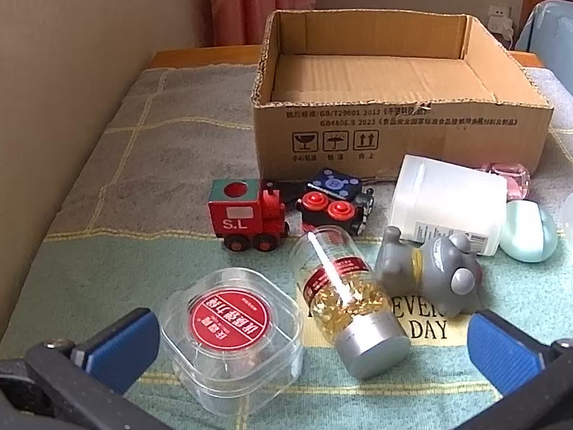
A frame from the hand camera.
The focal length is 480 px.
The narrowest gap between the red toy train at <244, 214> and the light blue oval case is 0.16 metres.
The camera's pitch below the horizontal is 44°.
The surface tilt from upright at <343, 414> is 90°.
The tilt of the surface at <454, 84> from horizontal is 2°.
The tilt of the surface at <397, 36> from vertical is 4°.
